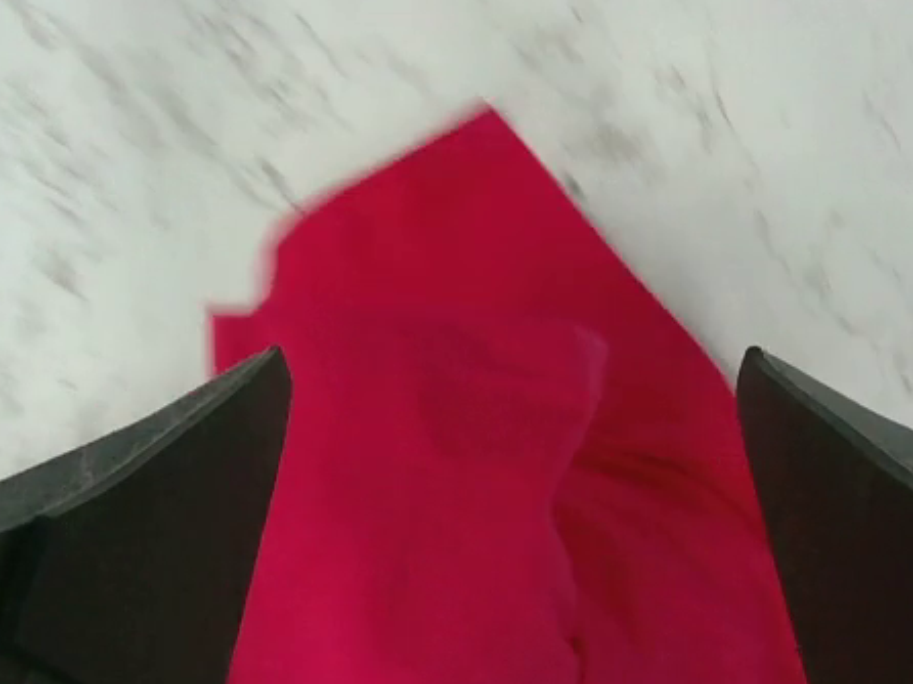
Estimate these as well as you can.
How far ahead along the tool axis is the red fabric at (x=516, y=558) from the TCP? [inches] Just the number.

1.7

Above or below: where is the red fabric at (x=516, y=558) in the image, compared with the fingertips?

below

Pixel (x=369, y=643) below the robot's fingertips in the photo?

yes

